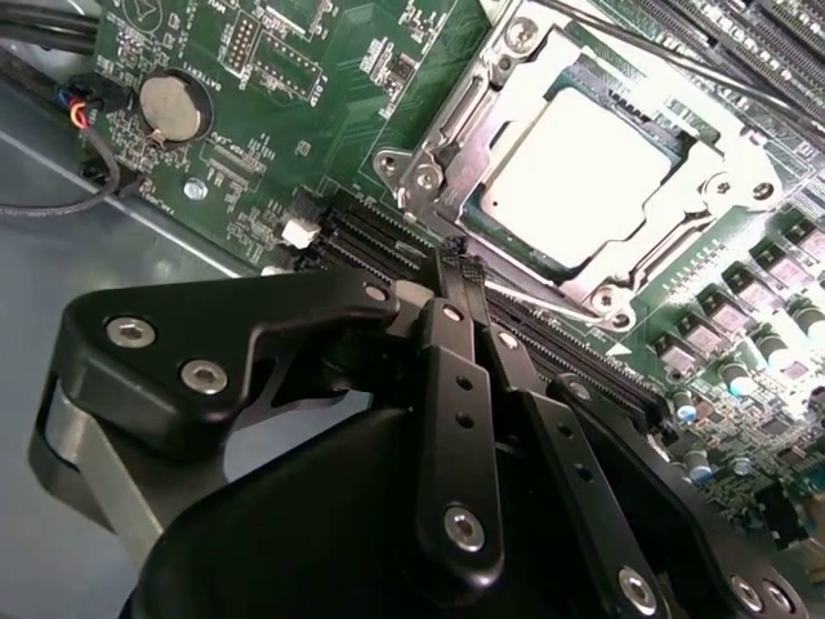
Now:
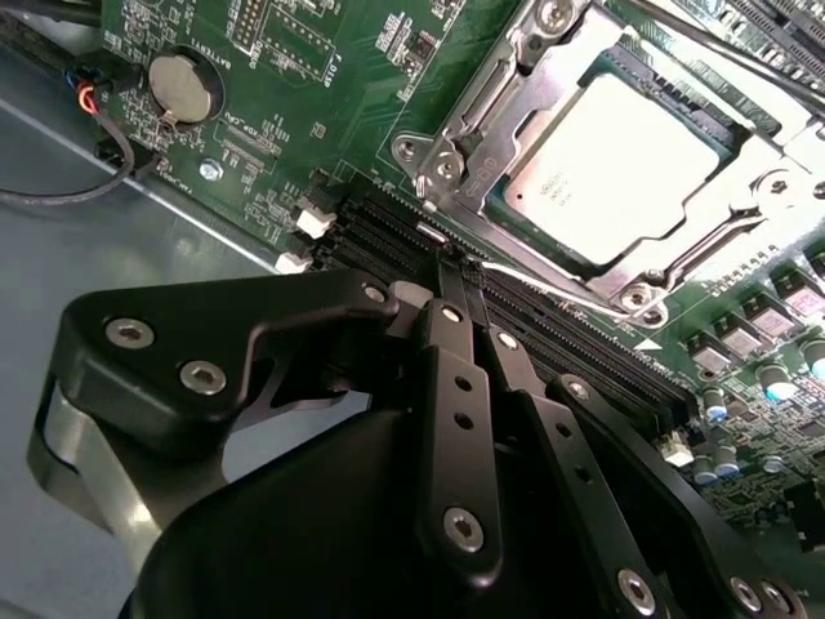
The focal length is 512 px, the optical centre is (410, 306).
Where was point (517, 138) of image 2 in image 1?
[491, 149]
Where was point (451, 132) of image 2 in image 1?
[430, 144]
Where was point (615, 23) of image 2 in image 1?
[574, 44]
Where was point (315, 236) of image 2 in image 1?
[300, 247]
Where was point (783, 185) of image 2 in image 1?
[726, 186]
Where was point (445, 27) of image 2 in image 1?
[423, 51]
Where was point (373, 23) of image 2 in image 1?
[357, 47]
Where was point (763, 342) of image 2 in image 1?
[723, 339]
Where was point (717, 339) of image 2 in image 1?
[681, 339]
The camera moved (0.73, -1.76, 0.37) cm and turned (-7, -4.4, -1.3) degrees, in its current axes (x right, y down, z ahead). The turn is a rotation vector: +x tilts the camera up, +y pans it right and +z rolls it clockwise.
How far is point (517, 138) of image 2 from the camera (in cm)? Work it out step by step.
Same point in image 1: (491, 149)
Lens distortion: small
Corrected for the turn = (491, 149) rotated by (7, 4.4, 1.3) degrees = (541, 77)
Shift in y = 77 − 138 = -61 px
Pixels from centre = 77 − 306 = -229 px
Depth = (focal length × move down − pixels from centre × move ahead) / shift = (512 × (-1.76) − (-229) × 0.37) / (-61) = (-901.12 − (-84.73)) / (-61) = -816.39 / (-61) = 13.4 cm
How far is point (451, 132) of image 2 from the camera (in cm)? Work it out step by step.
Same point in image 1: (430, 144)
Lens distortion: small
Corrected for the turn = (430, 144) rotated by (7, 4.4, 1.3) degrees = (476, 72)
Shift in y = 72 − 132 = -60 px
Pixels from centre = 72 − 306 = -234 px
Depth = (focal length × move down − pixels from centre × move ahead) / shift = (512 × (-1.76) − (-234) × 0.37) / (-60) = (-901.12 − (-86.58)) / (-60) = -814.54 / (-60) = 13.6 cm
